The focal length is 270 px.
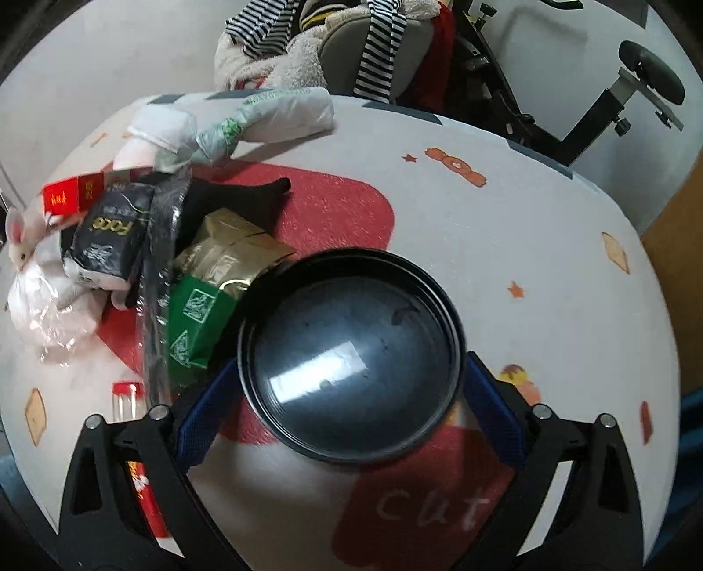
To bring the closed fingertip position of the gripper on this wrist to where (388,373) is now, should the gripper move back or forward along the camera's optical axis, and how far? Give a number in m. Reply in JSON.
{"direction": "back", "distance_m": 0.022}

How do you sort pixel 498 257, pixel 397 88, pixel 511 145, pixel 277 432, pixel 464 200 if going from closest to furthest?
1. pixel 277 432
2. pixel 498 257
3. pixel 464 200
4. pixel 511 145
5. pixel 397 88

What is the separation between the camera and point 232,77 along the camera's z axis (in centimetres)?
52.1

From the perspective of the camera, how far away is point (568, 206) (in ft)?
0.645

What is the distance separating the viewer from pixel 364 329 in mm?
115

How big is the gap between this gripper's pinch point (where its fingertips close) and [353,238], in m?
0.068

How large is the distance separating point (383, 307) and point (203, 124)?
1.015 feet

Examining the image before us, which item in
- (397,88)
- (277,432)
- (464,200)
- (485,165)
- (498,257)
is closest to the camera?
(277,432)

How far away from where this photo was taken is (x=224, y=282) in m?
0.100

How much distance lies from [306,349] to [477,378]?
2.79 inches

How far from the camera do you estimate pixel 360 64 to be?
388 mm

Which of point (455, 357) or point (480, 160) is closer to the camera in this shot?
point (455, 357)

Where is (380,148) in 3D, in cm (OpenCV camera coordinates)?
(2.5, -11.5, 21.3)

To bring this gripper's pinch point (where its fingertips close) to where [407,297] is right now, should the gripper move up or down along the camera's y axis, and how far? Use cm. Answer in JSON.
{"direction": "up", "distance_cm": 2.9}

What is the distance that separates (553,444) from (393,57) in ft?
1.996

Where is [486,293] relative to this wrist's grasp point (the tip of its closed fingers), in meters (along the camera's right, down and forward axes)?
(0.075, -0.030, 0.011)

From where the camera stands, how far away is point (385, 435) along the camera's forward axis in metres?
0.094

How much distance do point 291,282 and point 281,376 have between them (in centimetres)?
4.2

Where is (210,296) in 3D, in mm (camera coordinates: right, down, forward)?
(-56, 6, 96)

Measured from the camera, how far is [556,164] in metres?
0.244

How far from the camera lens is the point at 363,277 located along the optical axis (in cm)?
12.5

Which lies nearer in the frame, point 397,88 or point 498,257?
point 498,257

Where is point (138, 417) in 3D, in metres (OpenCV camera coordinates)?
(-0.109, 0.069, 0.093)

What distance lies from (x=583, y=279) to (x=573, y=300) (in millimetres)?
31

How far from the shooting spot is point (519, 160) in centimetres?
23.0
